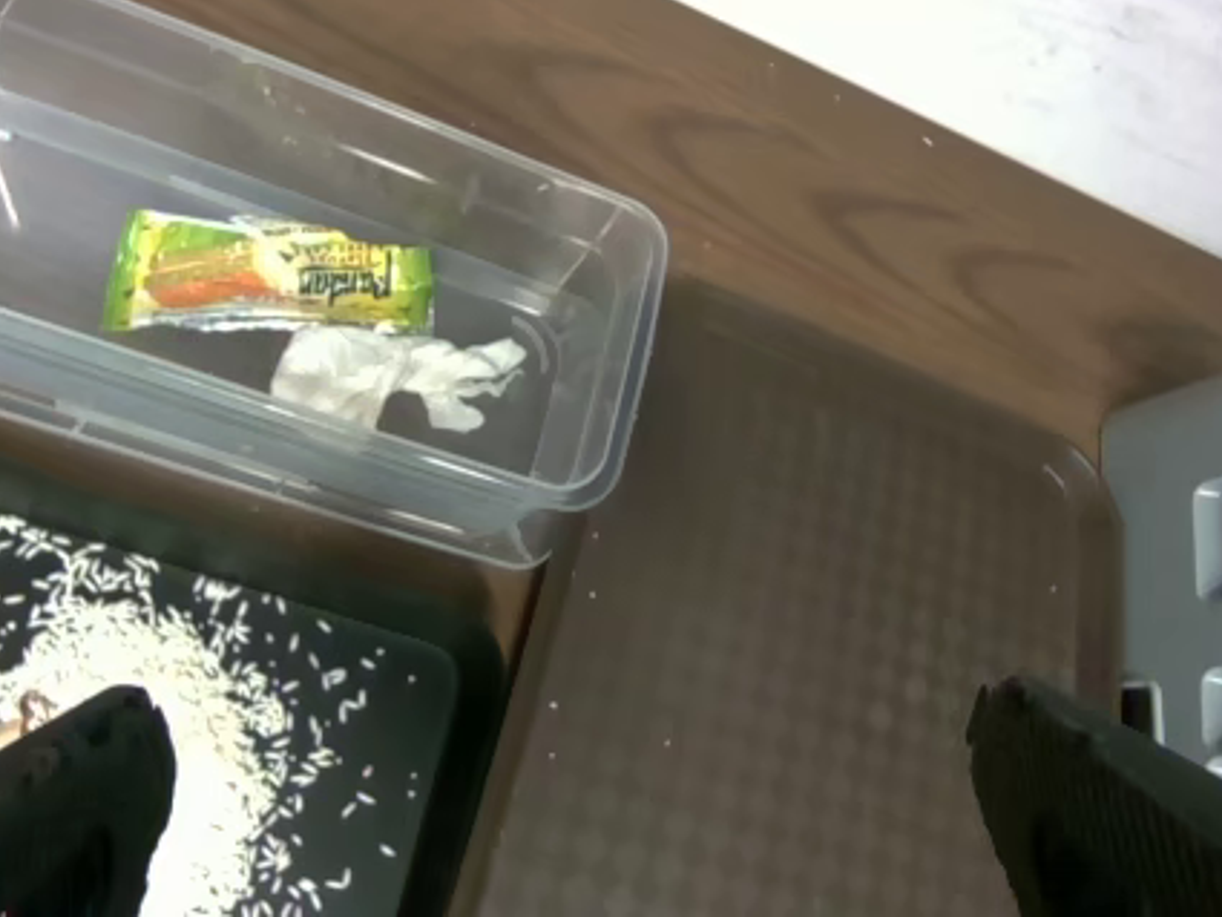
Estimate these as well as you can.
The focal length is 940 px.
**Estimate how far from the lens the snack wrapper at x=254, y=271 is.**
0.409 m.

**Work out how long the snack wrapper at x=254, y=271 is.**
0.132 m.

